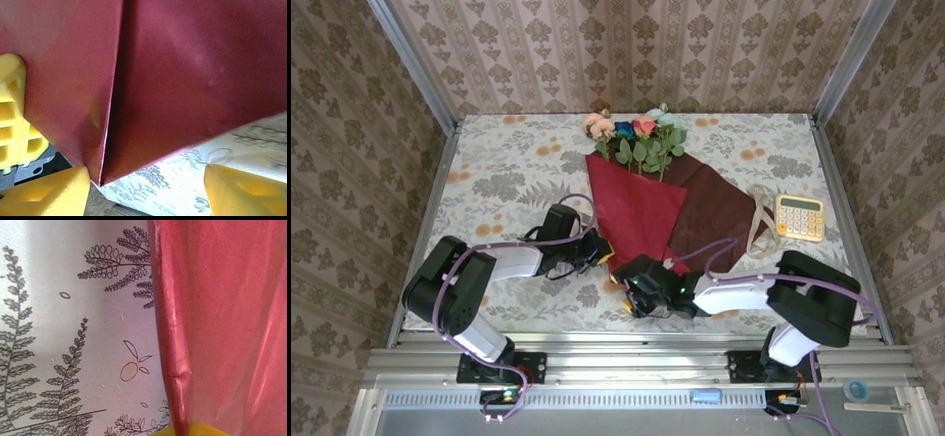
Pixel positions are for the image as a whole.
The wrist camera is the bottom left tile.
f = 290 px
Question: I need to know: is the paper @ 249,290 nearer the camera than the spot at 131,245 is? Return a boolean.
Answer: false

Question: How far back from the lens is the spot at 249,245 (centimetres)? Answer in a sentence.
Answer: The spot at 249,245 has a depth from the camera of 12.4 cm.

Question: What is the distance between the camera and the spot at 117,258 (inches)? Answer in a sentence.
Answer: The spot at 117,258 sits 3.6 in from the camera.

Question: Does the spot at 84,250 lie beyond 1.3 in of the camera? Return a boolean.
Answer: true

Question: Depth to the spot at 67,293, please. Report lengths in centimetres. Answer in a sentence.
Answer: Along the camera's viewing axis, the spot at 67,293 is 8.2 cm out.

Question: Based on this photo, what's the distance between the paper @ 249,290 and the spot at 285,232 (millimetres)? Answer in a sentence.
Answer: Measured point to point, the paper @ 249,290 and the spot at 285,232 are 44 mm apart.

